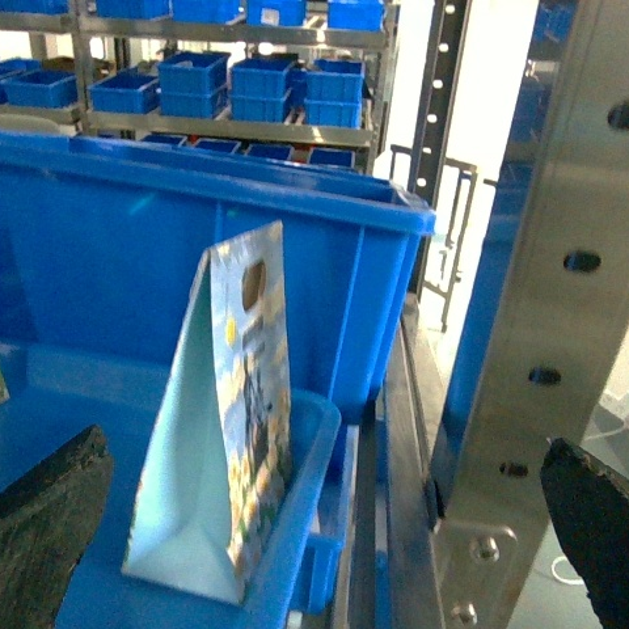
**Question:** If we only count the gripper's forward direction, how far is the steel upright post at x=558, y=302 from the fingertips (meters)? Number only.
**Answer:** 0.104

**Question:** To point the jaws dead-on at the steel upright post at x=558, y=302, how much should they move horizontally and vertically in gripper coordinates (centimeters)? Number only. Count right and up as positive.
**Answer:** 9.5, -2.2

